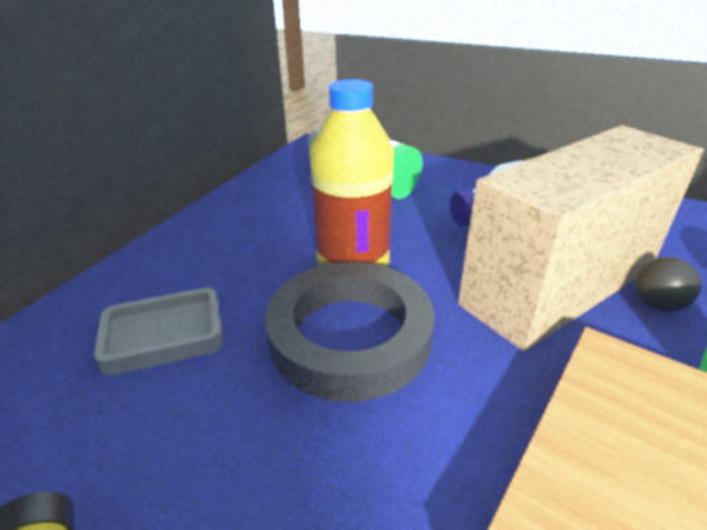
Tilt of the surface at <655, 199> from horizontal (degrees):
90
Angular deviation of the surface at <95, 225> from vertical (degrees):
0
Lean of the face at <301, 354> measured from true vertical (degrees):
90
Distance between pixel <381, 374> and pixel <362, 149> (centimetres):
15
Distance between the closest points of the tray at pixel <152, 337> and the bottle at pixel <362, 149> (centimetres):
9
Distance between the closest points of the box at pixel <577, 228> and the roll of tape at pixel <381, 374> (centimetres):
3
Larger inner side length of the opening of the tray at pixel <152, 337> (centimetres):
7
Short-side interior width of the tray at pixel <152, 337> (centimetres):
5
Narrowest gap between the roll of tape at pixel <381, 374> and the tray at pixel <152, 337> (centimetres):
3
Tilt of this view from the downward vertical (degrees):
54
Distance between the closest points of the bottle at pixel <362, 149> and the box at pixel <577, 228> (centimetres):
7
